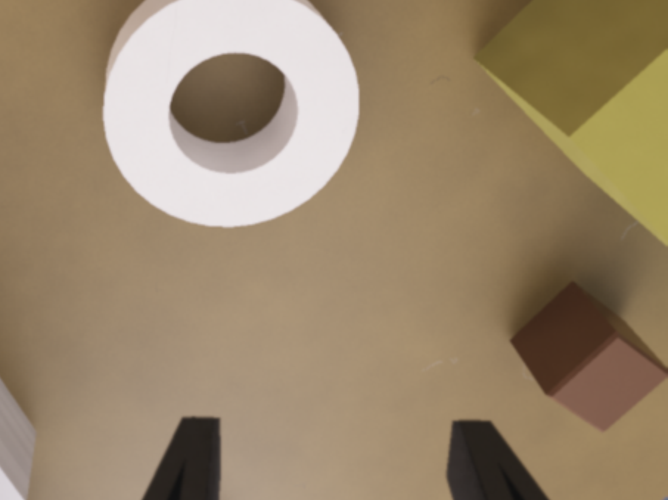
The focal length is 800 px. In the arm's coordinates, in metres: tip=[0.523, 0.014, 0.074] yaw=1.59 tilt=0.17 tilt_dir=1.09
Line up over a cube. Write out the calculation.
Cube: at (600, 64)
Spot straight below the gripper: (233, 116)
Offset right in the picture: about 0.077 m
Offset up in the picture: about 0.026 m
Picture right, in the arm's axes = (cos(yaw), sin(yaw)) = (cos(1.59), sin(1.59)) = (-0.019, 1.000)
Picture up, in the arm's axes = (-sin(yaw), cos(yaw)) = (-1.000, -0.019)
Move = offset right * picture right + offset up * picture up = 0.077 * (-0.019, 1.000) + 0.026 * (-1.000, -0.019) = (-0.027, 0.077) m
New position = tip + move = (0.523, 0.014) + (-0.027, 0.077) = (0.496, 0.091) m
Length of the move = sqrt((-0.027)^2 + 0.077^2) = 0.082 m
Lined up before moving (within 0.02 m)? 0.082 >= 0.02, so no
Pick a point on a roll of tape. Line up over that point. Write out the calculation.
Roll of tape: at (258, 160)
Spot straight below the gripper: (233, 116)
Offset right in the picture: about 0.004 m
Offset up in the picture: about -0.007 m
Picture right, in the arm's axes = (cos(yaw), sin(yaw)) = (cos(1.59), sin(1.59)) = (-0.019, 1.000)
Picture up, in the arm's axes = (-sin(yaw), cos(yaw)) = (-1.000, -0.019)
Move = offset right * picture right + offset up * picture up = 0.004 * (-0.019, 1.000) + (-0.007) * (-1.000, -0.019) = (0.007, 0.004) m
New position = tip + move = (0.523, 0.014) + (0.007, 0.004) = (0.530, 0.018) m
Length of the move = sqrt(0.007^2 + 0.004^2) = 0.008 m
Lined up before moving (within 0.02 m)? 0.008 < 0.02, so yes
